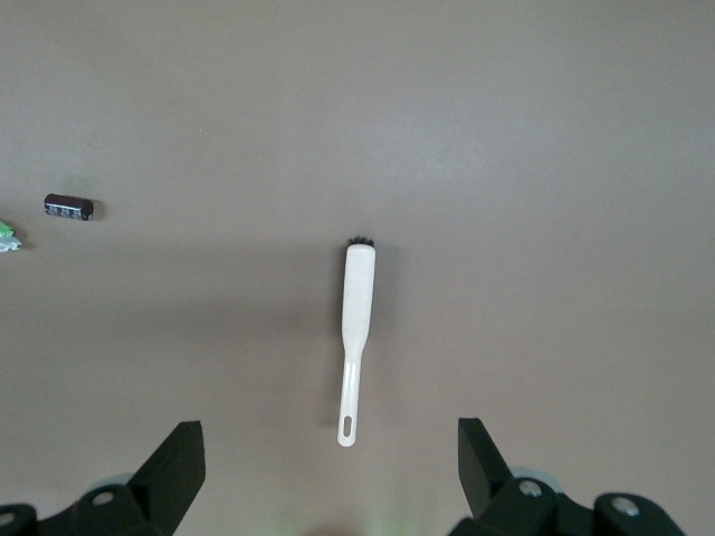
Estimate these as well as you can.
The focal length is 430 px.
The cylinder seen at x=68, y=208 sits 58 cm from the camera.
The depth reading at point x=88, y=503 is 11 cm.
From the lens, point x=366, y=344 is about 65 cm away.
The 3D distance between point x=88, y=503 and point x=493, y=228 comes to 58 cm.
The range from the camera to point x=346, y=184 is 61 cm.
